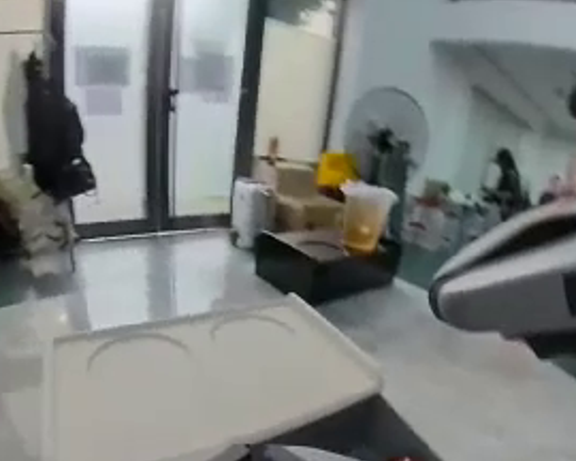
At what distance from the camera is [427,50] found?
3.617 metres

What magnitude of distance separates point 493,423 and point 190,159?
109.95 inches

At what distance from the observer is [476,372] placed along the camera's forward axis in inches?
15.35

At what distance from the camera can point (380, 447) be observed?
22.7 centimetres

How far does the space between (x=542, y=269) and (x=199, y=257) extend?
8.196 ft

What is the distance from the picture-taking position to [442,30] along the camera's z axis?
344.2 centimetres

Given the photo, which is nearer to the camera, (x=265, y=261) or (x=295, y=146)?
(x=265, y=261)

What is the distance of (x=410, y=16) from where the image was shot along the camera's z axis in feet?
10.825

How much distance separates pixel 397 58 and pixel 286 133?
1543 mm

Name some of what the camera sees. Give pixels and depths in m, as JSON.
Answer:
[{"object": "box", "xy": [368, 434], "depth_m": 0.240}, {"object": "lid", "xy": [205, 383], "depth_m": 0.206}]

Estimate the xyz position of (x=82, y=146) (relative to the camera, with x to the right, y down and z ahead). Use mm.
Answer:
(-1366, -616, 1940)

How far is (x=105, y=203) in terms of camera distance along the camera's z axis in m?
2.420

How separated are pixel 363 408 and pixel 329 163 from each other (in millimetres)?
3110

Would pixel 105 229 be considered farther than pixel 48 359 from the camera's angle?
Yes

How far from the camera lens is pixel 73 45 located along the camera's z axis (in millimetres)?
1921

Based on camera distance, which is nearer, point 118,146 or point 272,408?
point 272,408

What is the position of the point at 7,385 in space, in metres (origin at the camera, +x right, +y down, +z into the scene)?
(-0.272, 0.141, 0.221)

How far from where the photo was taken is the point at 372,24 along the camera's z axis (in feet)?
10.014
